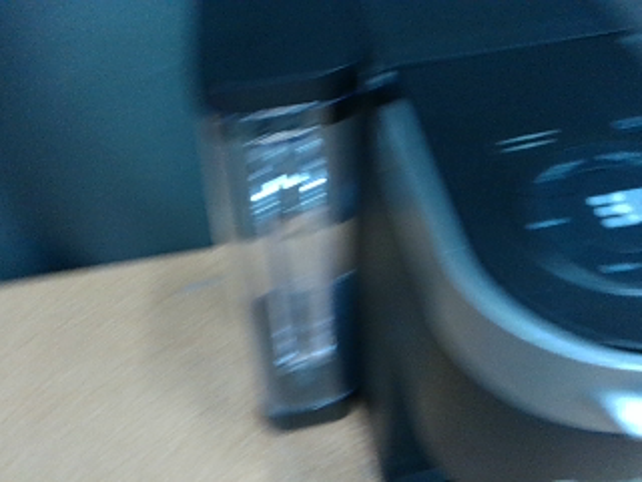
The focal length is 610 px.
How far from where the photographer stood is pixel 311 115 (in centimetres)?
28.0

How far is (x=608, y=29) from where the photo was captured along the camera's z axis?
27.6cm

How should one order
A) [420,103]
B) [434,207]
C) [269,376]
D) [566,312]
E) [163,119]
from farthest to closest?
[163,119] > [269,376] > [420,103] > [434,207] > [566,312]

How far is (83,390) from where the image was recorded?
0.520m

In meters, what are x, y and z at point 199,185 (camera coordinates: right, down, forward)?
(-0.123, -0.051, 0.575)

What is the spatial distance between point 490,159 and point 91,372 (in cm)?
43.3

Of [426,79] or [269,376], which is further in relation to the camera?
[269,376]

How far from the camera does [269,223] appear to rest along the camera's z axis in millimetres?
297

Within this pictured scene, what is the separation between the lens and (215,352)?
0.538 meters

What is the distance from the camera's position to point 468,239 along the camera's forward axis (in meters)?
0.193

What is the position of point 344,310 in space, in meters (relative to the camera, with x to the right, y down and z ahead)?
(0.008, 0.045, 0.393)

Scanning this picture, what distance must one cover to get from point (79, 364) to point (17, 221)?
0.500 feet

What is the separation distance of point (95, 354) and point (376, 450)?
0.268m

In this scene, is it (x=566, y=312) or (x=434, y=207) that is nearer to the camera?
(x=566, y=312)

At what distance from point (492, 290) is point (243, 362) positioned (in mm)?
381

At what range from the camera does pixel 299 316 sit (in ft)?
1.054

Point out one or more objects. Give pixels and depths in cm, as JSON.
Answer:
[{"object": "keurig machine", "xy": [502, 221], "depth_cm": 19.7}, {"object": "light wooden desk", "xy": [121, 382], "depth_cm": 52.3}]

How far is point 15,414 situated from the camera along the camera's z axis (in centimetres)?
50.8
